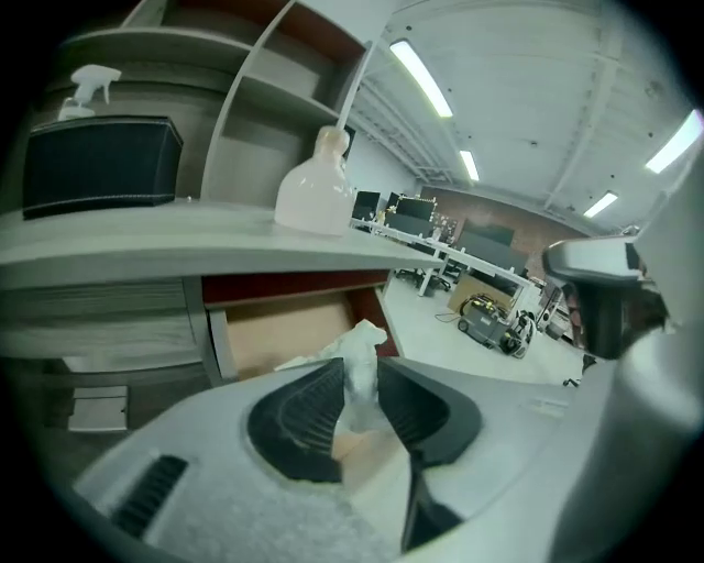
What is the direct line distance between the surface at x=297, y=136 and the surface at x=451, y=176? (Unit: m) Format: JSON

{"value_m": 4.25}

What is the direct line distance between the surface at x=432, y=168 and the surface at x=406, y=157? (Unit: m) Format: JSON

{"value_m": 0.74}

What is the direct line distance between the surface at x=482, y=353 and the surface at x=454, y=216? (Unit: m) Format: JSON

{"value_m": 4.16}

